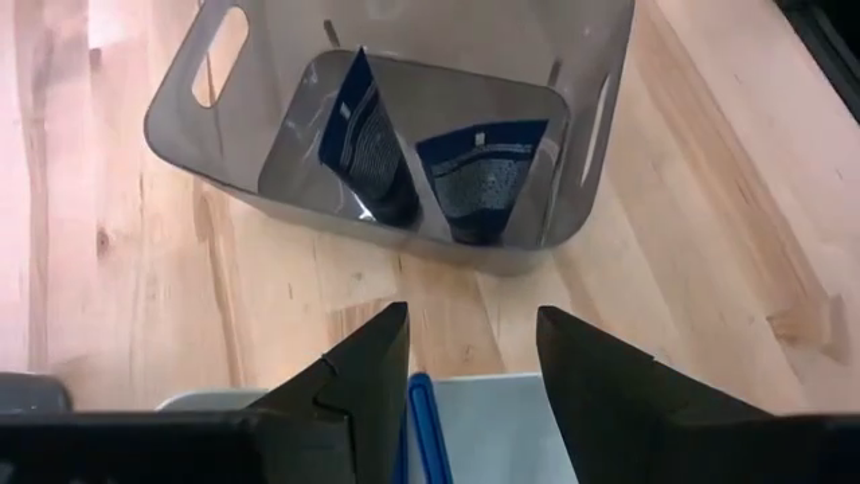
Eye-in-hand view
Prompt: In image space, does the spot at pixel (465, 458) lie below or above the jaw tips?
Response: Below

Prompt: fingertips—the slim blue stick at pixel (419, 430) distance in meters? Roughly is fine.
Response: Around 0.08m

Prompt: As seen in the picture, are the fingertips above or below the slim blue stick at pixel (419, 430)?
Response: Above

